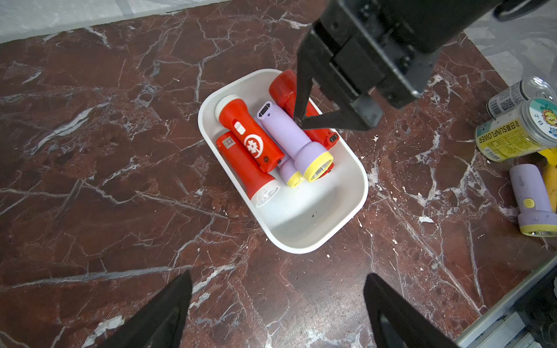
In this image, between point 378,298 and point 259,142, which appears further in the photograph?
point 259,142

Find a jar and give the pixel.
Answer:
(512, 132)

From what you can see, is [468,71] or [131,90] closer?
[131,90]

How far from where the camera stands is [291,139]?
10.43 inches

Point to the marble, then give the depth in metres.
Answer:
[90, 181], 0.286 metres

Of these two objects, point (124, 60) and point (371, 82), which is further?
point (124, 60)

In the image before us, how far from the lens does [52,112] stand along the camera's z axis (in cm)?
30.8

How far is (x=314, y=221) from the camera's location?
0.31 metres

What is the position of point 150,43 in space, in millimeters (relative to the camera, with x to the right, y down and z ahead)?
(-239, -230, 369)

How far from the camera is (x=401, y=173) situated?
0.36 metres

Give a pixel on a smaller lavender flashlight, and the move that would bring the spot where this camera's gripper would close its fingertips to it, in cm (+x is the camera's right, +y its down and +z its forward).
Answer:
[289, 177], offset (1.8, -4.3, 19.3)

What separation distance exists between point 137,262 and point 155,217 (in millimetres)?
58

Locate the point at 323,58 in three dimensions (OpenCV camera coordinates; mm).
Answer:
(27, -62, 113)

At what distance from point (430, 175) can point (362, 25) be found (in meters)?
0.38

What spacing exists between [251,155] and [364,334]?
0.29 m

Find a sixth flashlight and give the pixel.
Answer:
[530,199]

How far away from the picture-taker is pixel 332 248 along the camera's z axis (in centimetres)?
30.5

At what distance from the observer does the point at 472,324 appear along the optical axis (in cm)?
30.0

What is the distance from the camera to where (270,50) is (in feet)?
1.32

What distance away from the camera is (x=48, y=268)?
0.820 feet

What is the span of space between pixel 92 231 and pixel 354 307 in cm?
38.3
